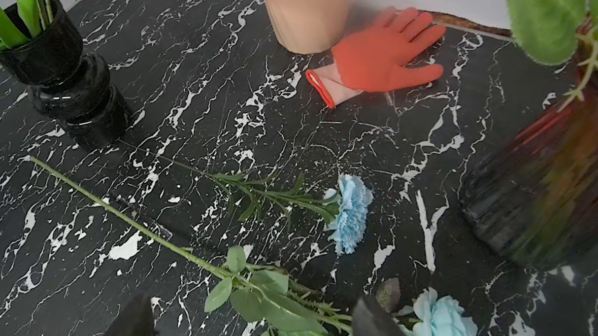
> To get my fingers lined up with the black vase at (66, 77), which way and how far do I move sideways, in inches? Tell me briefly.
Something like 8.9 in to the left.
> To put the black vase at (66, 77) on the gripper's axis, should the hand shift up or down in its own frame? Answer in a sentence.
You'd move down.
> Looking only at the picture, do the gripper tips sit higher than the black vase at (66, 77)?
No.
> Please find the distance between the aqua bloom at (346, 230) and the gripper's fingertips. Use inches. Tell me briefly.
9.9 in in a straight line.
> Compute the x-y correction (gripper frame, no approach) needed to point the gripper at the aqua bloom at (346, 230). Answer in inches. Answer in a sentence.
You'd move 3.4 in to the right and 5.8 in down.
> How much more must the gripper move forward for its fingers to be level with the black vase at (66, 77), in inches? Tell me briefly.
About 12.5 in along the axis.
